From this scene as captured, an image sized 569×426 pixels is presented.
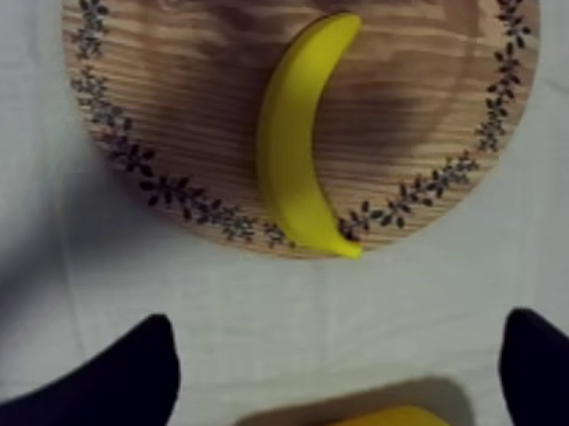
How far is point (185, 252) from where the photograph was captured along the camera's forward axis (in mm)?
334

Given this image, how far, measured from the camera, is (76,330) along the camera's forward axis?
1.109 ft

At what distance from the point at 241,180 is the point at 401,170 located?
3.89 inches

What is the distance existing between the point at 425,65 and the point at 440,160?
2.45 inches

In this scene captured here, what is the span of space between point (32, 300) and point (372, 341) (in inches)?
9.45

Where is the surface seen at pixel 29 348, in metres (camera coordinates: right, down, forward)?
(-0.182, 0.094, 0.337)

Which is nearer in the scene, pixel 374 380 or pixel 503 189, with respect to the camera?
pixel 503 189

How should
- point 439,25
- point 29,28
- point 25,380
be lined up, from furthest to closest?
point 25,380 > point 439,25 > point 29,28

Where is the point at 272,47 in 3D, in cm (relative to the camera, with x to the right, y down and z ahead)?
(-0.9, -9.7, 30.4)

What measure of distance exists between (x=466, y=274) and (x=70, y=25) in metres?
0.312

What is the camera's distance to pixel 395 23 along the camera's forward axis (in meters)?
0.310

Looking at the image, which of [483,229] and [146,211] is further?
[483,229]

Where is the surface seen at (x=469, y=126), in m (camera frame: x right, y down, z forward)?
(0.118, -0.056, 0.325)

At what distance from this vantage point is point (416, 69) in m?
0.319

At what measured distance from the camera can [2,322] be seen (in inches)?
12.95

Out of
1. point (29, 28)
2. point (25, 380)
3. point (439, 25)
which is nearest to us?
point (29, 28)

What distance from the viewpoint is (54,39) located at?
0.285 meters

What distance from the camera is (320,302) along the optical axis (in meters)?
0.357

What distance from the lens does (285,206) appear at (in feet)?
0.966

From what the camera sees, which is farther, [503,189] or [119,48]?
[503,189]

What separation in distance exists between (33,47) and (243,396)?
0.274 m

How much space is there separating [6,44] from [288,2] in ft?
0.572

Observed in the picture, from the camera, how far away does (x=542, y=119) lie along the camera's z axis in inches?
13.45
